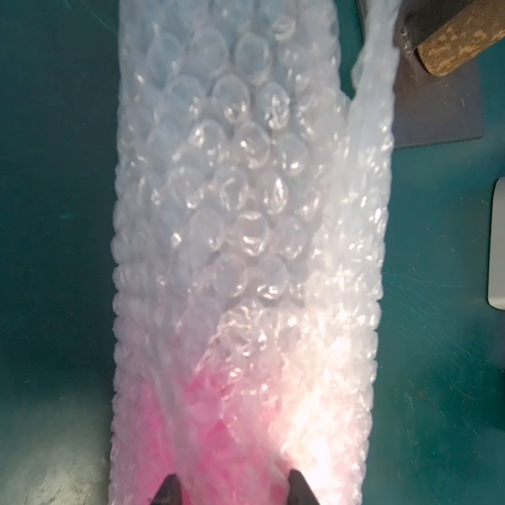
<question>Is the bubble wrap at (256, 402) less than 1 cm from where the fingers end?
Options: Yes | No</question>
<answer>No</answer>
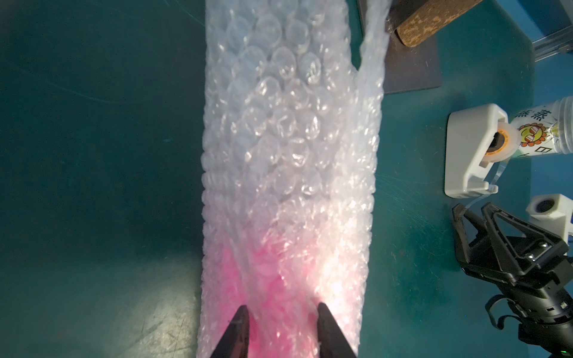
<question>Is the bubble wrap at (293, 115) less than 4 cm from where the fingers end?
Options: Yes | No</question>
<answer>No</answer>
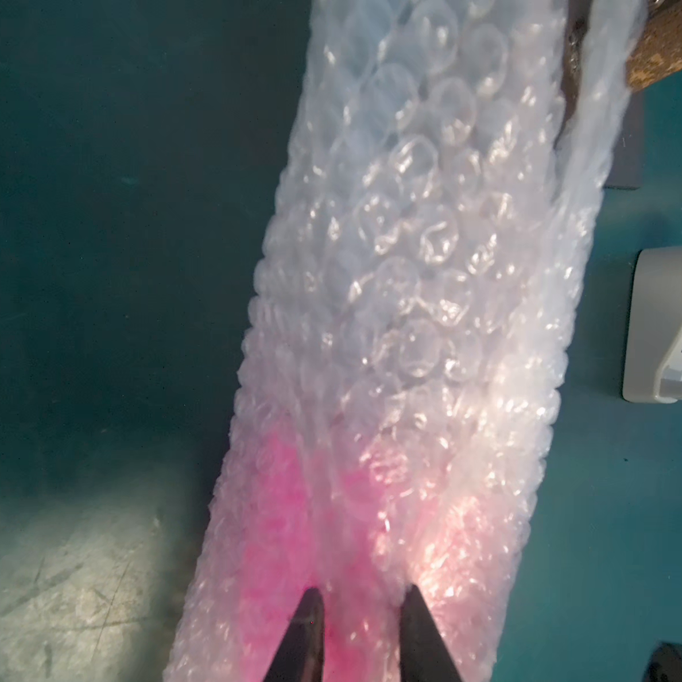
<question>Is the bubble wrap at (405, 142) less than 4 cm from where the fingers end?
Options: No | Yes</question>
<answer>No</answer>
